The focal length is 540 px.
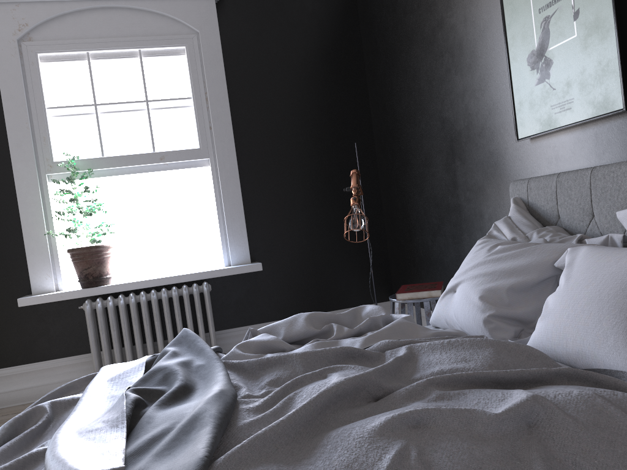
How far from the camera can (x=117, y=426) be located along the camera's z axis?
151cm

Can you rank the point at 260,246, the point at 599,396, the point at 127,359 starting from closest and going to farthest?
the point at 599,396 < the point at 127,359 < the point at 260,246

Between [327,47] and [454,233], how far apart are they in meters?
2.35

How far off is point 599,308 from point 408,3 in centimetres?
333

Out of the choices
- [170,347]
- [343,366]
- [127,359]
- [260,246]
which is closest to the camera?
[343,366]

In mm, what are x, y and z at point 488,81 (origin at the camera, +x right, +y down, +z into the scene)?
(1098, -1028, 3397)

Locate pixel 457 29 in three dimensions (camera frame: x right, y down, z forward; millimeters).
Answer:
(971, -1461, 3656)

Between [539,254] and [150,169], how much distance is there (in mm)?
3535

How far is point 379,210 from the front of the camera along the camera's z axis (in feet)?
17.7

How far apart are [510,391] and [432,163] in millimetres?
3018

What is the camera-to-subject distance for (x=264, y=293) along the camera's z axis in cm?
513

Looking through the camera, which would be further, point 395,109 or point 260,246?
point 260,246

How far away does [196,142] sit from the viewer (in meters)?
4.88

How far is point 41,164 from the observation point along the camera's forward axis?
4545mm

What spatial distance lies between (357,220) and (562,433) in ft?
8.42

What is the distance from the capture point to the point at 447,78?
3.87 meters

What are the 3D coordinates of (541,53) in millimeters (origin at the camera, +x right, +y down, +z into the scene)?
(1189, -1003, 2831)

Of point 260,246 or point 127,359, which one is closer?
point 127,359

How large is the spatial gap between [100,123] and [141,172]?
1.73 feet

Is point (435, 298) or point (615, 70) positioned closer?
point (615, 70)

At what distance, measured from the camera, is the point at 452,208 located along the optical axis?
4063 mm

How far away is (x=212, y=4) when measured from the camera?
484 centimetres

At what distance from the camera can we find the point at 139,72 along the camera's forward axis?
15.6 feet
